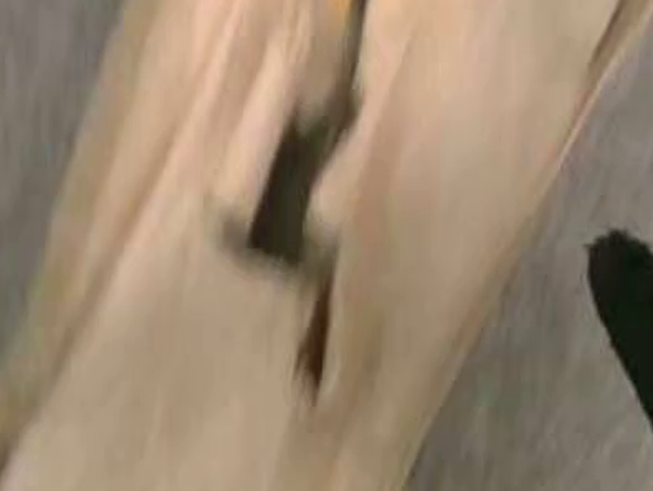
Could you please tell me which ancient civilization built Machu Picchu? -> The Inca
Would pixel x=610, y=397 be farther from the viewpoint than pixel x=584, y=86? Write 1 for yes and 0 for no. -> 1
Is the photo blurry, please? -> Yes, the photo is quite blurry.
How far does the point at pixel x=311, y=245 lie from the point of view of this shot? -> Estimated at 13.9 cm.
I need to know: is pixel x=595, y=400 over 30 cm from the camera? Write 1 for yes and 0 for no. -> 0
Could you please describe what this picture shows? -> It is a blurry close-up of a large tan, creased item with a dark opening in it, lying against a grey surface, with a black object at the right edge.
How far would I have to move to get from pixel x=595, y=400 to the point at pixel x=311, y=245 in a straight line? -> ~9.0 cm
